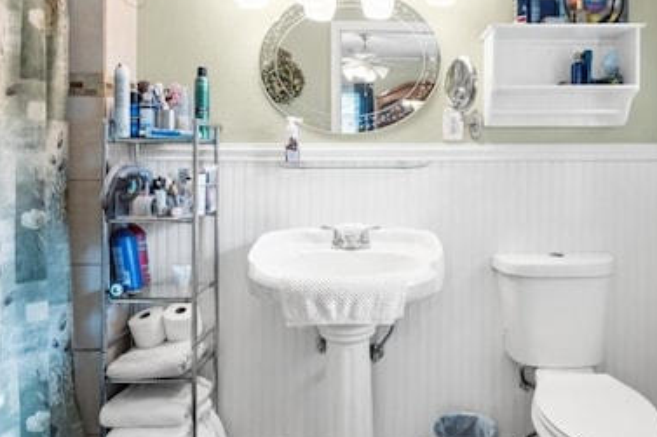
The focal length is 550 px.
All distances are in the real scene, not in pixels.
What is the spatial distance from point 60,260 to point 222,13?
40.0 inches

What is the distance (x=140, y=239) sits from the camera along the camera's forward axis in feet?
6.36

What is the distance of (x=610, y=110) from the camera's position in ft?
6.28

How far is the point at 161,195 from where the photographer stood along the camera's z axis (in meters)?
1.86

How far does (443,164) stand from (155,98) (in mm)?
1031

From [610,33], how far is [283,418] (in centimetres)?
187

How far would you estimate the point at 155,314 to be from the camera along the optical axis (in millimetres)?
2044

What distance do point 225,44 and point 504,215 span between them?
122cm

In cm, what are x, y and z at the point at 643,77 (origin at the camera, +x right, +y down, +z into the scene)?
(118, -53, 192)

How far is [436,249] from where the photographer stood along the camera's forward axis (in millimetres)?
1849

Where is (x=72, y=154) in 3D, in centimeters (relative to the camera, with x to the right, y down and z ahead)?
(-86, -23, 196)

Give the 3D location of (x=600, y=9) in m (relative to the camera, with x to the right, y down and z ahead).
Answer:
(0.98, -0.75, 1.84)

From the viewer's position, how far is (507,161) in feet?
6.52

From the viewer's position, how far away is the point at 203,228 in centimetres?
211

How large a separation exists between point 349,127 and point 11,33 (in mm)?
1077

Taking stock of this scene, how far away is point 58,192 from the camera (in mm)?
1863

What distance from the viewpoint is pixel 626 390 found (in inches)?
64.6

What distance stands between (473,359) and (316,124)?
41.5 inches
